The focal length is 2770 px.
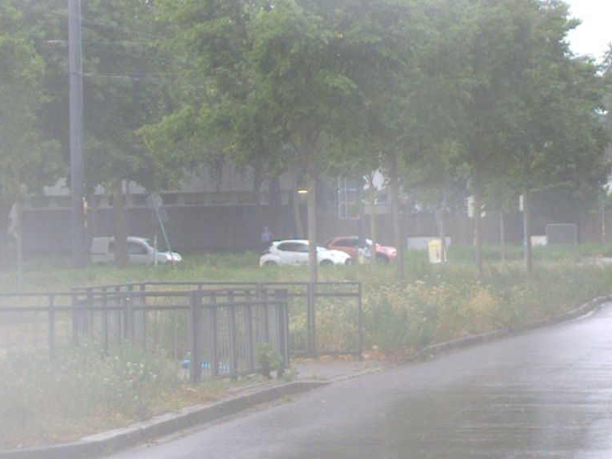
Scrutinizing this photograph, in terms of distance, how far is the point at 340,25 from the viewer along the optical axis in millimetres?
35523

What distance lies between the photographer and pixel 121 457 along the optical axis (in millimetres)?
19318

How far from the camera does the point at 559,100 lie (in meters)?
49.7

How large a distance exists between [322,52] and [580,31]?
1538cm

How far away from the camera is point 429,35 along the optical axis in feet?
120

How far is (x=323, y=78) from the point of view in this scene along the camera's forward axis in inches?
1420

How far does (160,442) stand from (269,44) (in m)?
16.8

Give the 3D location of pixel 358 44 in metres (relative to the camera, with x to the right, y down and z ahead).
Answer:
(0.70, -2.47, 37.29)

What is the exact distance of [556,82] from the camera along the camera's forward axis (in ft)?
162

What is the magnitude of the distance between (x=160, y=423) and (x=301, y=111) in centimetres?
1584

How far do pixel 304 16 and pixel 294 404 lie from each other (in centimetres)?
1098

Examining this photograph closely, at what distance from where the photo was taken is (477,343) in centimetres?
3637

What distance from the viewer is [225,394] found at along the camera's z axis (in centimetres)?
2415

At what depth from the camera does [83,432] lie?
20.1m

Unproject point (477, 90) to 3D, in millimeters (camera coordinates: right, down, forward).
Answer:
(2716, -2182, 43994)

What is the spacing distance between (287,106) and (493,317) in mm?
4683

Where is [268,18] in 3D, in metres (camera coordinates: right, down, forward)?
(-0.51, -2.83, 37.37)

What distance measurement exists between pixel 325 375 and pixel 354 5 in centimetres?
878
